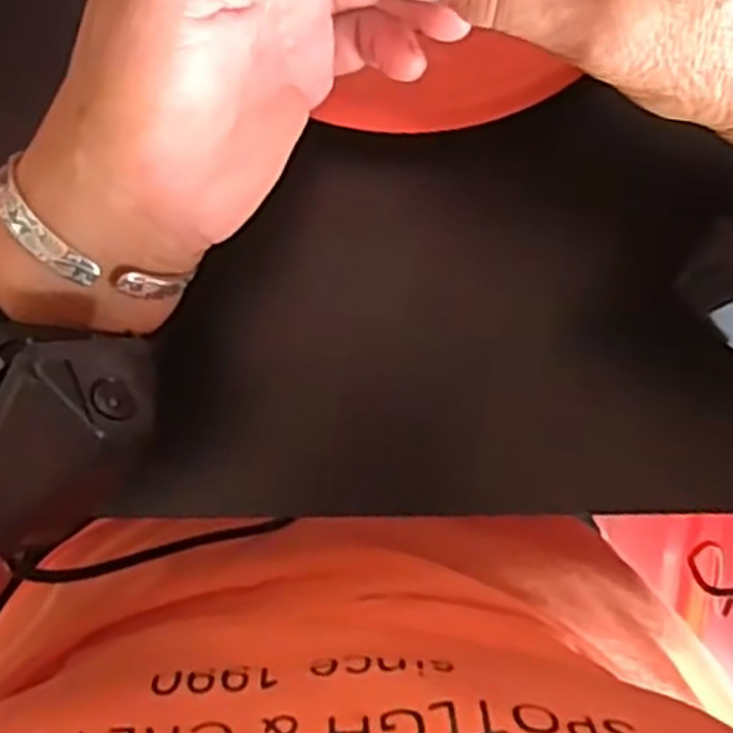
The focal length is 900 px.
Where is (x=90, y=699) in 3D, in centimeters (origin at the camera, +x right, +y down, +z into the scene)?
(-7.4, 8.7, 26.0)

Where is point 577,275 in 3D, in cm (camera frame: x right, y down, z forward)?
(9.2, -4.2, 39.4)

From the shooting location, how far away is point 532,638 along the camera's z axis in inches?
12.10

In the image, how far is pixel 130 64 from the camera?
201 millimetres

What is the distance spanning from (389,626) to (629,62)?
0.18m

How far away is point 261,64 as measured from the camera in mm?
249

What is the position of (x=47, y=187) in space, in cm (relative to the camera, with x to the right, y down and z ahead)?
(-8.0, -4.5, 22.0)

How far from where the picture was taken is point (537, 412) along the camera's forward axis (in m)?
0.41

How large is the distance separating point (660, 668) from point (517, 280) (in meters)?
0.16

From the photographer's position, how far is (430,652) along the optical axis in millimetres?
274

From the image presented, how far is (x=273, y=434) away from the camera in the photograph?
41.3cm

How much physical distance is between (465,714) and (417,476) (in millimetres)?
176

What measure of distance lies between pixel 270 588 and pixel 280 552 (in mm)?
17

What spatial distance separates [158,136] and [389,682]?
0.16 m

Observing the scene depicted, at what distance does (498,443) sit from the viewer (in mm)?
414

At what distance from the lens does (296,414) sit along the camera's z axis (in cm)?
41.5

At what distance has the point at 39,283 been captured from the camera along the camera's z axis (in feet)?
0.75

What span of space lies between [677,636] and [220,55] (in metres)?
0.30
